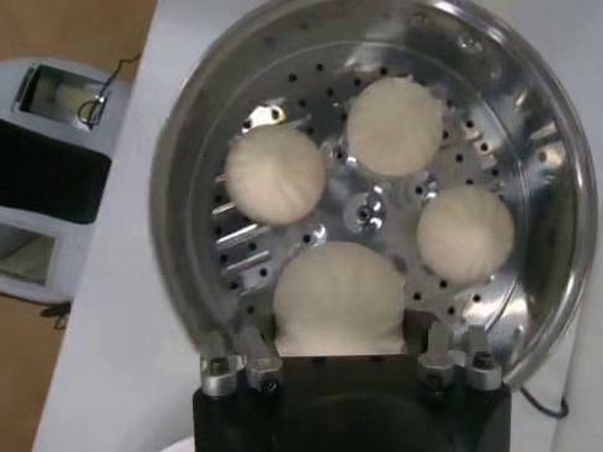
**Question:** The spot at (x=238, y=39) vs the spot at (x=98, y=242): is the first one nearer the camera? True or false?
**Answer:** true

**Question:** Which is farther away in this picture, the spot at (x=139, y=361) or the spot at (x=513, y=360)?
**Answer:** the spot at (x=139, y=361)

